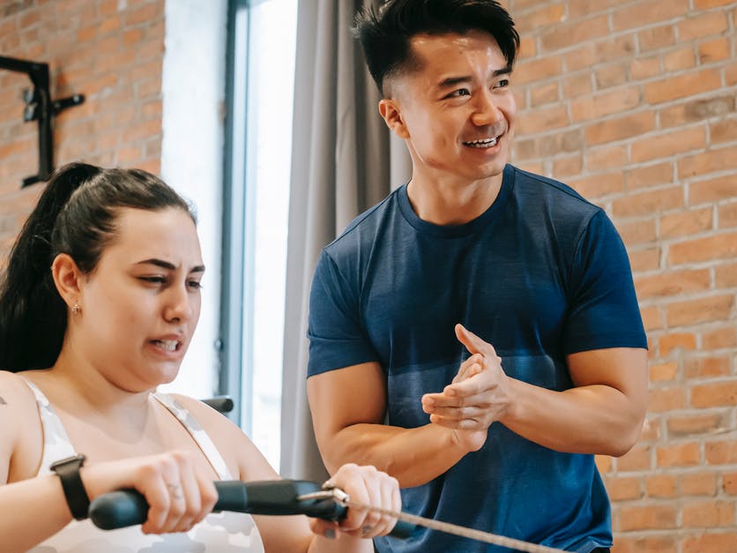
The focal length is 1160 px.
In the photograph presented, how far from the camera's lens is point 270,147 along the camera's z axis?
13.3 feet

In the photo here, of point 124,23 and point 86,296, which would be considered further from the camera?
point 124,23

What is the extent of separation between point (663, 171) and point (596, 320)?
4.13 feet

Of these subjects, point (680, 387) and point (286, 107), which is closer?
point (680, 387)

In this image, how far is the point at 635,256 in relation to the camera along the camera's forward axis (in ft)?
9.31

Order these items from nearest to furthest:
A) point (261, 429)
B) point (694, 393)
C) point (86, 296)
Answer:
1. point (86, 296)
2. point (694, 393)
3. point (261, 429)

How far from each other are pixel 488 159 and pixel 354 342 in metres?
0.35

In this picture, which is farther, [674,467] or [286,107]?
[286,107]

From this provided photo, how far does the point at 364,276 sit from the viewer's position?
5.89 feet

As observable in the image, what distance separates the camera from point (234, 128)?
4120mm

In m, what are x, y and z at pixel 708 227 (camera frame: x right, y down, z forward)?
(0.80, -0.12, 2.74)

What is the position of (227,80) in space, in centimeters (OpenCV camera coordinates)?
(-51, -71, 416)

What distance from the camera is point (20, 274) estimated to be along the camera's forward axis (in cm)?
166

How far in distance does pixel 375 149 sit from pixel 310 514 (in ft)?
7.42

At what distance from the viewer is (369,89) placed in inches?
139

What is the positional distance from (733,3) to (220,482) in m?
2.06

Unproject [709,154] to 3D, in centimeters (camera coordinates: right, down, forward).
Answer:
(80, -29, 276)

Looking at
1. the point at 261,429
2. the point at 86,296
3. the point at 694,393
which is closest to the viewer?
the point at 86,296

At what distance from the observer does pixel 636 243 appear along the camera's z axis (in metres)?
2.83

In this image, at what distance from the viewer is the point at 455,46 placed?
68.9 inches

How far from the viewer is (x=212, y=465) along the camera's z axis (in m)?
1.67

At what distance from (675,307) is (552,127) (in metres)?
0.58

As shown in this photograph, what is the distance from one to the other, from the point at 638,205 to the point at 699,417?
1.73 ft
